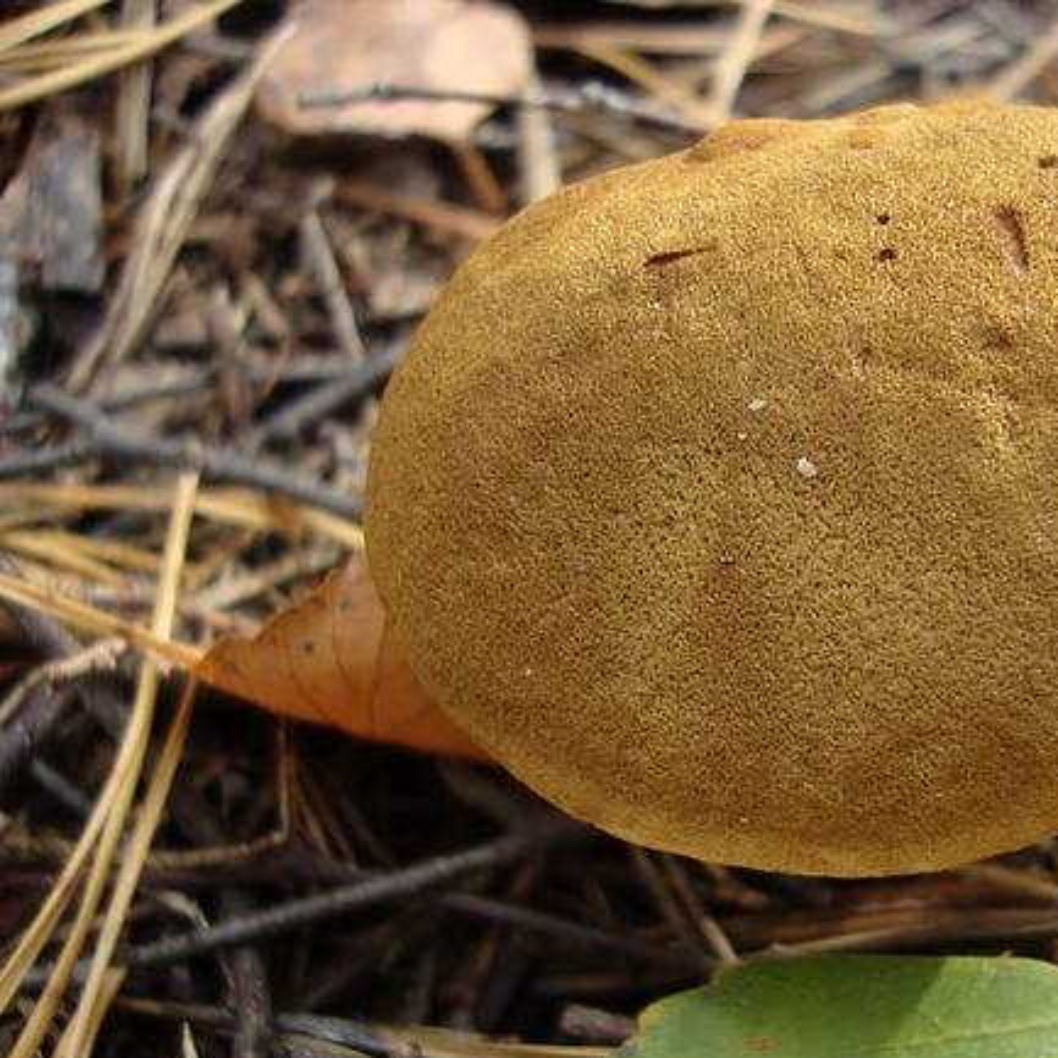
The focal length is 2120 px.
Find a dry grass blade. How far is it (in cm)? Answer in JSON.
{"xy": [172, 221], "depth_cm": 20.2}
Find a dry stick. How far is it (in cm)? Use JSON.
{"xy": [191, 455], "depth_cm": 18.4}
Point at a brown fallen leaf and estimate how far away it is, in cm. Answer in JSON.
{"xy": [335, 670], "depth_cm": 16.2}
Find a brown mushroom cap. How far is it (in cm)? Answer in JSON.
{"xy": [878, 485], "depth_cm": 13.6}
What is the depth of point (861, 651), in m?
0.135
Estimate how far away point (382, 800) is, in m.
0.172
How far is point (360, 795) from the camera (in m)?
0.172
